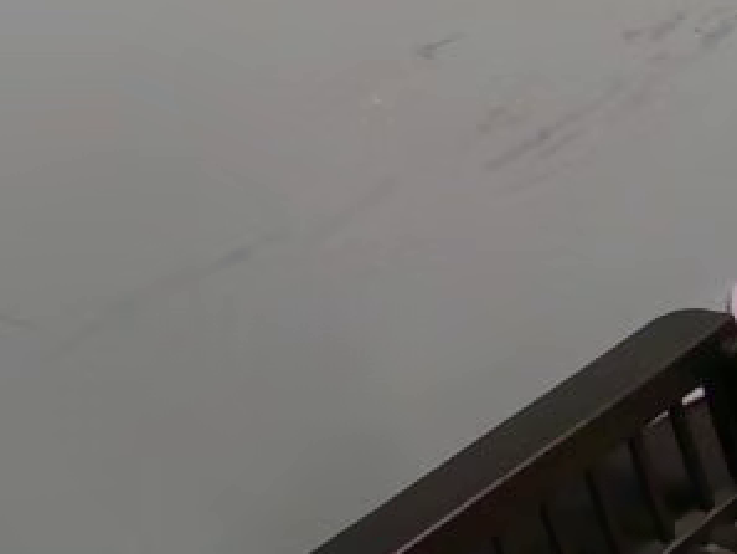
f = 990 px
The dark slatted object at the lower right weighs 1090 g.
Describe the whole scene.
A plain grey surface with faint dark scuffs and streaks fills most of the view. A dark slatted object with a rounded corner cuts diagonally across the lower right. A small bit of something pale pink shows at the right edge.
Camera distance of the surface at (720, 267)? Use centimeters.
approximately 55.2 cm
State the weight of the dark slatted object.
1090 g
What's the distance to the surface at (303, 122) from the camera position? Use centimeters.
approximately 42.3 cm
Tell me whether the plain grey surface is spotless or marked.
It is marked with faint dark scuffs and streaks.
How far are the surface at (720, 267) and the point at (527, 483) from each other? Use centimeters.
approximately 23.3 cm
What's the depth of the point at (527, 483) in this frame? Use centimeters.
approximately 37.8 cm
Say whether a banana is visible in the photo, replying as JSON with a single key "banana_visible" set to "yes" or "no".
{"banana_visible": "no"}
